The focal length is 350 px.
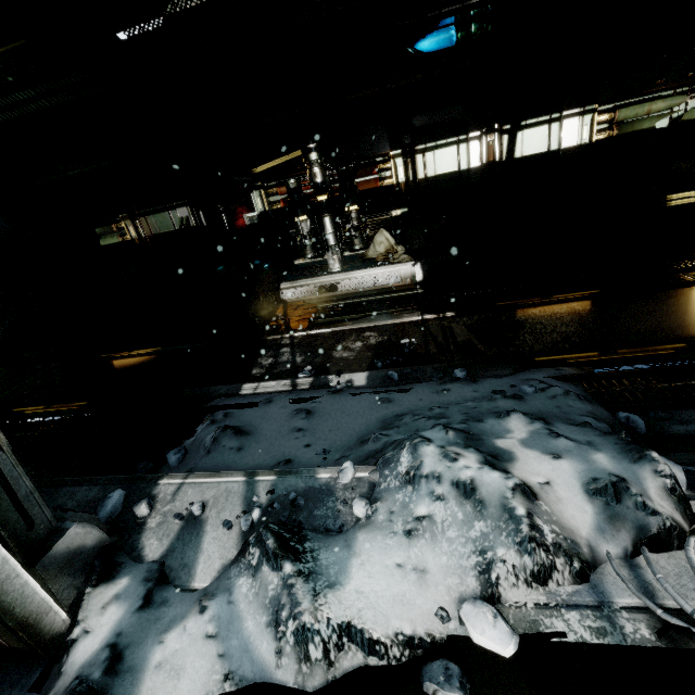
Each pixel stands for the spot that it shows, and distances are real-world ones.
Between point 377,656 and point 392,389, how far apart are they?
2557 mm

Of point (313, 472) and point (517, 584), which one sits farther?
point (313, 472)

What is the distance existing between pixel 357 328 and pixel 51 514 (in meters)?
4.28

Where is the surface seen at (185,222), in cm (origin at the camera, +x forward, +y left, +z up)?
(882, 412, 318)

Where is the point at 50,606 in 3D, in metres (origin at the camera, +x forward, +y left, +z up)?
(1.59, 1.36, -1.19)

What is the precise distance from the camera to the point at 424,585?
149 centimetres

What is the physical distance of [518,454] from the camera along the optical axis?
193 cm

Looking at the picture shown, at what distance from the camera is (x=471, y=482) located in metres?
1.65

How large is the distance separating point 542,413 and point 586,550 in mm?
1275

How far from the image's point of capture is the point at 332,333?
18.1 feet

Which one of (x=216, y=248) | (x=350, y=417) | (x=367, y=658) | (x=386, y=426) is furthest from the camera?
(x=216, y=248)

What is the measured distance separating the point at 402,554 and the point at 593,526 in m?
0.86

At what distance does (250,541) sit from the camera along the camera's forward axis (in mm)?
1699

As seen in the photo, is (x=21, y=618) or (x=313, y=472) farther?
(x=313, y=472)

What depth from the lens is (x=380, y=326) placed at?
5418 mm

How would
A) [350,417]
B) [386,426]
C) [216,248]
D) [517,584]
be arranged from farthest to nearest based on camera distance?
1. [216,248]
2. [350,417]
3. [386,426]
4. [517,584]

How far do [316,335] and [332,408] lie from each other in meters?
2.21

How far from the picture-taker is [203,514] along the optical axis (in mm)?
2145

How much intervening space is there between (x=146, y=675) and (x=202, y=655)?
0.21 m

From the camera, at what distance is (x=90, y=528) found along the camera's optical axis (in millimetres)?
1876

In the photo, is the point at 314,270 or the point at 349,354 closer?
the point at 349,354

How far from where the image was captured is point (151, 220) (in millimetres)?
9180

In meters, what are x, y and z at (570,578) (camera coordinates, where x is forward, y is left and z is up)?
(1.43, -0.92, -0.95)
